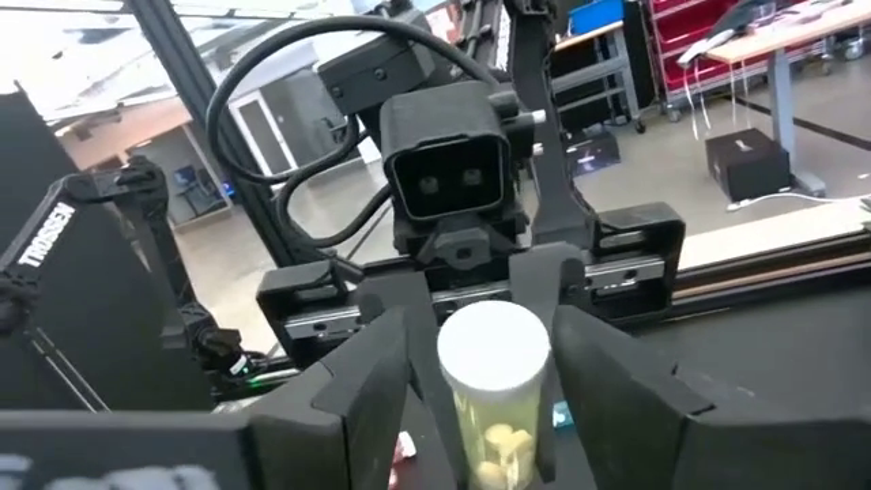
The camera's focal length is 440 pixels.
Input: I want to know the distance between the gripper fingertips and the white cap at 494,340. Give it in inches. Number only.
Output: 0.3
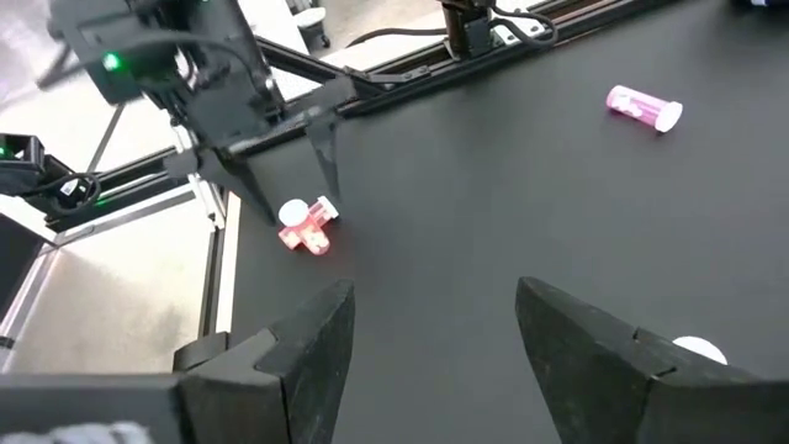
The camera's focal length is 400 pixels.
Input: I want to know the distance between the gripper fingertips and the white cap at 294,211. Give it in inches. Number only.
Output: 11.1
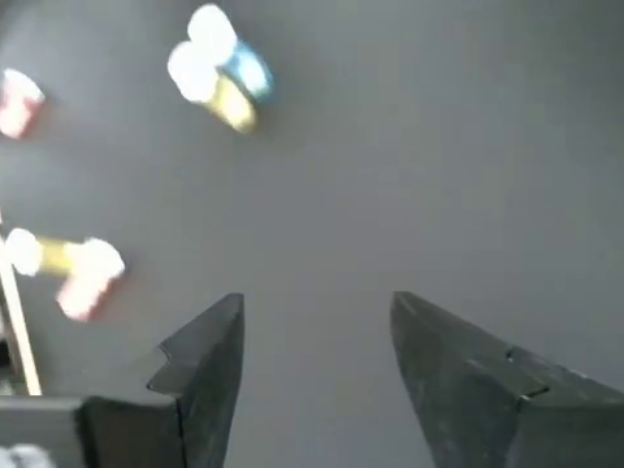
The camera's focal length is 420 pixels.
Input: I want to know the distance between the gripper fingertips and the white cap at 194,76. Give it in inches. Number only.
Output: 8.5
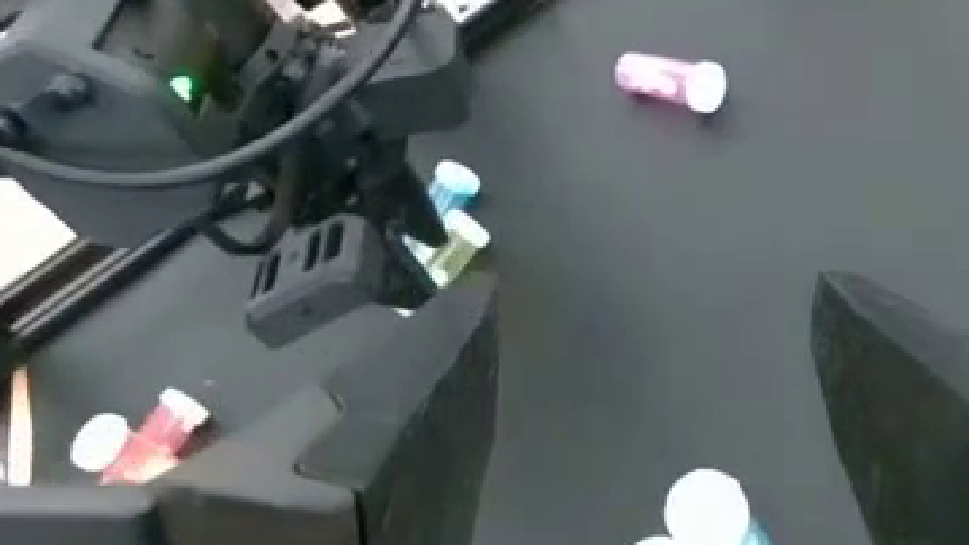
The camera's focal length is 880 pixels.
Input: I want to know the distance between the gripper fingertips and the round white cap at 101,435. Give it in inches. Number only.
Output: 16.7
